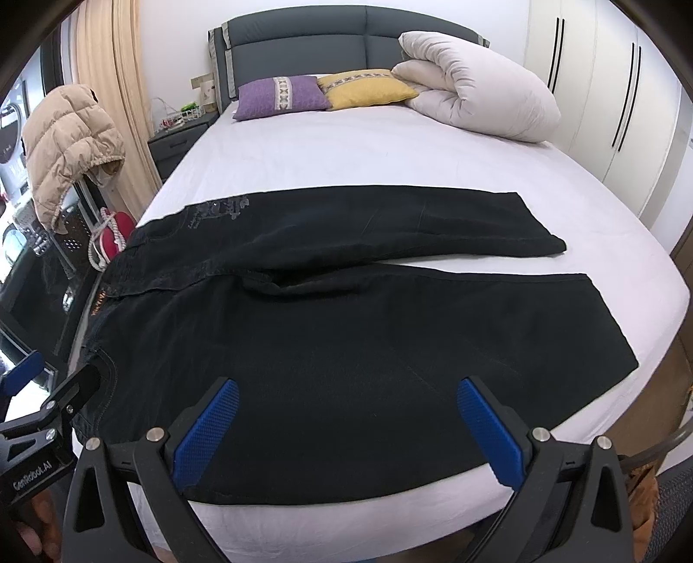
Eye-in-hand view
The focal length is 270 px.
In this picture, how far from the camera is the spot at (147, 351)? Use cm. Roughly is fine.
23 cm from the camera.

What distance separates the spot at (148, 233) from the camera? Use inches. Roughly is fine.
Its depth is about 13 in.

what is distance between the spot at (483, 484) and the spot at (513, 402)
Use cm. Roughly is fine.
About 8 cm, straight-line.

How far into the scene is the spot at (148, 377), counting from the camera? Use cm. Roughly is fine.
It's 21 cm away.

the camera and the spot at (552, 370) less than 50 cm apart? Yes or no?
Yes

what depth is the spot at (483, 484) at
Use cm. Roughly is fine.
Its depth is about 15 cm.

